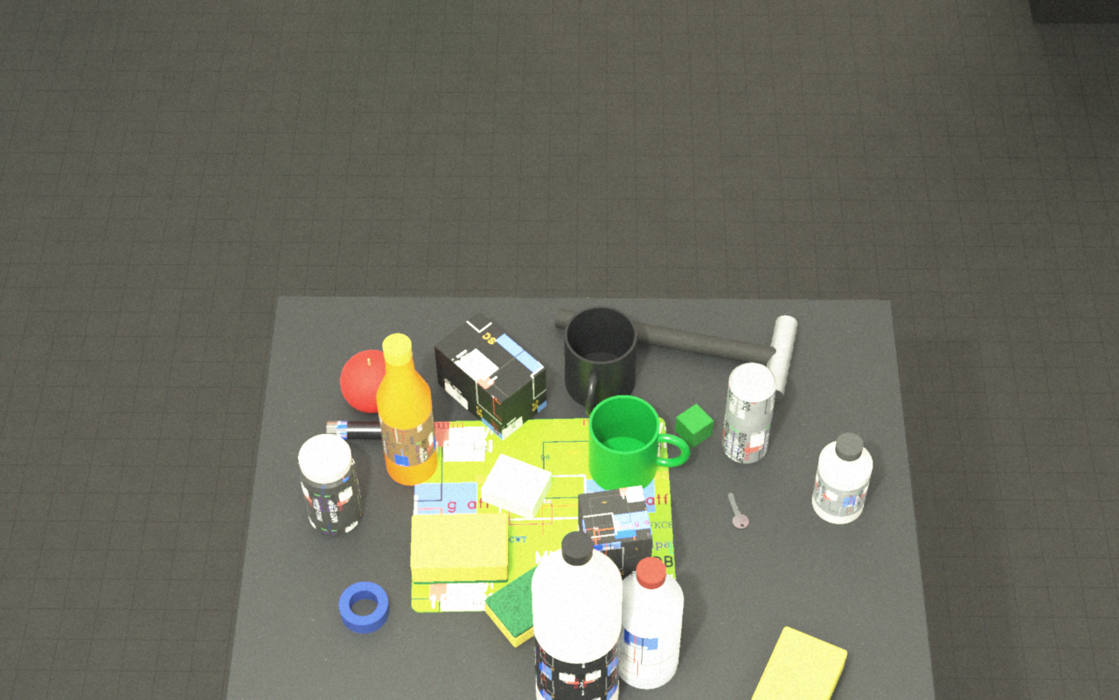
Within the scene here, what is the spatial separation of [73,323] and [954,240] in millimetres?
1594

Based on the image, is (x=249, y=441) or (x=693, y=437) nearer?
(x=693, y=437)

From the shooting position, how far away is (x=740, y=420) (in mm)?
2146

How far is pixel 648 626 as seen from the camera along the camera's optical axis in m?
1.94

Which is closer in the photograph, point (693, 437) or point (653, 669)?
point (653, 669)

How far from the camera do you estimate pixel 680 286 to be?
3.43 metres

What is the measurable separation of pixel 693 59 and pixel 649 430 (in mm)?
1716

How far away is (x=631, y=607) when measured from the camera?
76.29 inches

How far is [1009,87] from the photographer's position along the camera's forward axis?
12.192ft

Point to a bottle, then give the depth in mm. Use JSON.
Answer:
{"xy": [649, 626], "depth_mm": 1938}

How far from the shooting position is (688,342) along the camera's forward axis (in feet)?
7.53

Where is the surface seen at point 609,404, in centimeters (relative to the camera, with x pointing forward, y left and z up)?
(217.4, -5.7, -6.2)

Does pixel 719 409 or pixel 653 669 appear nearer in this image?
pixel 653 669

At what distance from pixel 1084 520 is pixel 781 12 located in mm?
1262

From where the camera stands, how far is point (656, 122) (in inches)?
144.45

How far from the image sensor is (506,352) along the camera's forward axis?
7.271ft

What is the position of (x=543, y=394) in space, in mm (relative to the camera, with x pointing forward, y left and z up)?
(2240, 19, -52)

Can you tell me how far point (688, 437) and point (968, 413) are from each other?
1.18 m
